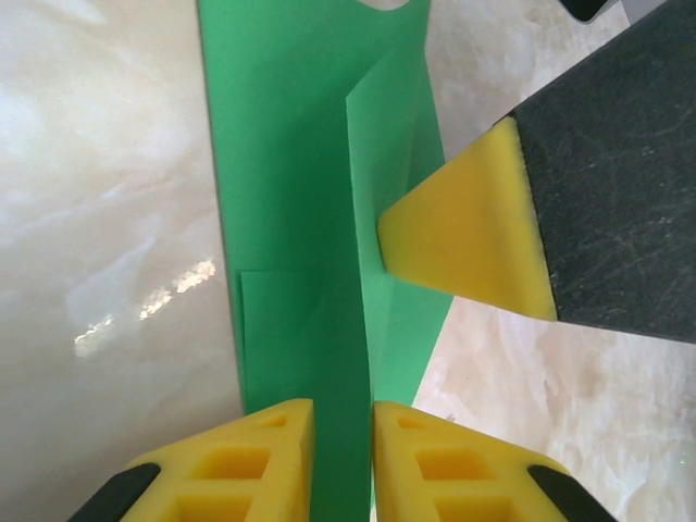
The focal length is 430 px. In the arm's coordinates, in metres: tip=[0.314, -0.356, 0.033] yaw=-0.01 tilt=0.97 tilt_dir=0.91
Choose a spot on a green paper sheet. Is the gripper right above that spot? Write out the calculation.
Green paper sheet: pixel (324, 122)
Going straight down, the gripper lands at: (298, 415)
Gap right in the picture ≈ 0.004 m
Gap up in the picture ≈ 0.083 m
Picture right, in the arm's axes = (cos(yaw), sin(yaw)) = (cos(-0.01), sin(-0.01)) = (1.000, -0.010)
Picture up, in the arm's axes = (-sin(yaw), cos(yaw)) = (0.010, 1.000)
Move = gap right × picture right + gap up × picture up = 0.004 × (1.000, -0.010) + 0.083 × (0.010, 1.000) = (0.005, 0.083) m
New position = tip + move = (0.314, -0.356) + (0.005, 0.083) = (0.319, -0.273) m
Distance to move = √(0.005² + 0.083²) = 0.083 m
Lined up (within 0.02 m)? 0.083 ≥ 0.02, so no
